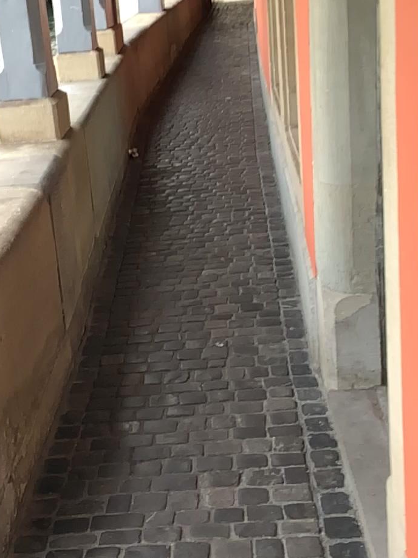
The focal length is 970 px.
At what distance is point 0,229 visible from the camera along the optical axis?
2.86 meters

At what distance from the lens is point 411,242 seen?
1.70 meters

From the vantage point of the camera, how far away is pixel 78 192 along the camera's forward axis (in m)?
4.18

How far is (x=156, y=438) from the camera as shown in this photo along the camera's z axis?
317 cm

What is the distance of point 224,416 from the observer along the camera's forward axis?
328 centimetres

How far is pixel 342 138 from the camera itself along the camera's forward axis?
9.91 ft

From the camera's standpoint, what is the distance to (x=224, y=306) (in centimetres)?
420

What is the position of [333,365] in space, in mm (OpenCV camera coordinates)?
(413, 287, 3240)

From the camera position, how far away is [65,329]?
3.70 metres

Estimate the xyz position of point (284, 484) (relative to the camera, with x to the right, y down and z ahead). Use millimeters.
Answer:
(217, 598, 2856)

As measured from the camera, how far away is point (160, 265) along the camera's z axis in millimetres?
4752
